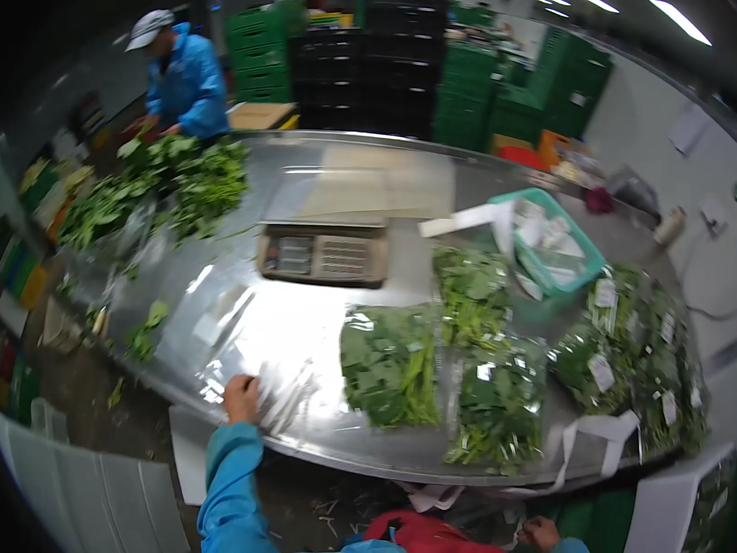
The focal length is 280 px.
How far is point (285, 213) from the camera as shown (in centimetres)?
69.4

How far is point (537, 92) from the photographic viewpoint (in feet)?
5.183

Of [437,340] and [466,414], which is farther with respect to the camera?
[437,340]

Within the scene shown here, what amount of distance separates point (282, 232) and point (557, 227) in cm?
81.1

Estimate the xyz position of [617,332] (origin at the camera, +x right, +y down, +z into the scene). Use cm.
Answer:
(64.7, 15.1, 51.5)

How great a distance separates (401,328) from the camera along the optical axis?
568mm

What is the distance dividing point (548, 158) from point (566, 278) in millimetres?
1315

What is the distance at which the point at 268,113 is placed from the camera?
1.515 meters

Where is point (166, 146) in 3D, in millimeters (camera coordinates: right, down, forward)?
(-852, -523, 849)

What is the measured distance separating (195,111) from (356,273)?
1.055 meters

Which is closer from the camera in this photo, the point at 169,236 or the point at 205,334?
the point at 205,334

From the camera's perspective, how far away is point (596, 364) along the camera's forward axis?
18.64 inches

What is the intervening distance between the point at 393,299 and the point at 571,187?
959mm

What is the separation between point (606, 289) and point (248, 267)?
1.011 meters

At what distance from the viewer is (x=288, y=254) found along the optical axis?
704 millimetres

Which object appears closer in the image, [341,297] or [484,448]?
[484,448]

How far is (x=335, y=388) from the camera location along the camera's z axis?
1.926 ft

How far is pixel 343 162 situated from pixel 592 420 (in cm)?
96.2

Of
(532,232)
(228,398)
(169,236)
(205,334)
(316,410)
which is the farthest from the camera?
(169,236)

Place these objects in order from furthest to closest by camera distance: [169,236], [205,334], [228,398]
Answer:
[169,236]
[205,334]
[228,398]

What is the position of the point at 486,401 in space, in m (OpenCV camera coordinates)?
(0.225, 0.246, 0.476)

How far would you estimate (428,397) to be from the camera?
516 mm

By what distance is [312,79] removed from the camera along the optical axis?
1.785m
